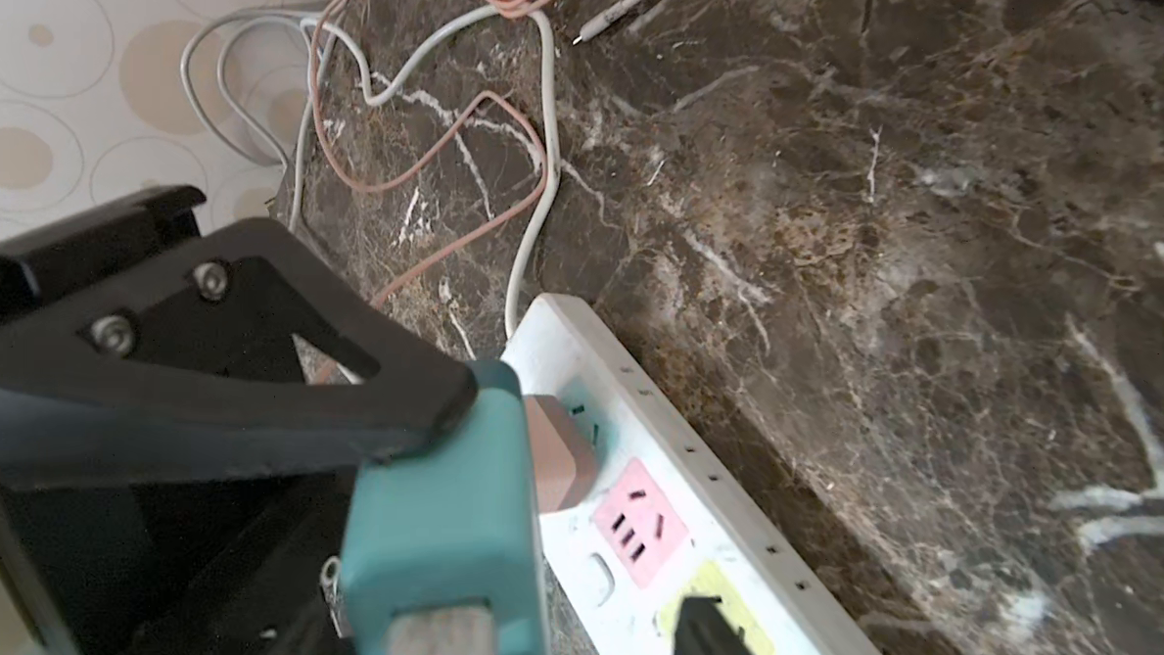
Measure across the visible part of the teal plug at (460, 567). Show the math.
Actual size ≈ 2.6 cm
Edges: (336, 575), (542, 562)
Apparent size = √((542 - 336)² + (575 - 562)²) = 206 px
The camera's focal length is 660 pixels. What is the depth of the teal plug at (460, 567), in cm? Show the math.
Depth = focal length · actual size / apparent size = 660 · 2.6 / 206 = 8.3 cm
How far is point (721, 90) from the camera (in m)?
0.282
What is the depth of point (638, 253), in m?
0.304
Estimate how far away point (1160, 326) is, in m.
0.172
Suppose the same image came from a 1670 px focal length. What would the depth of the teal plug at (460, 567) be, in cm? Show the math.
Depth = focal length · actual size / apparent size = 1670 · 2.6 / 206 = 21.1 cm
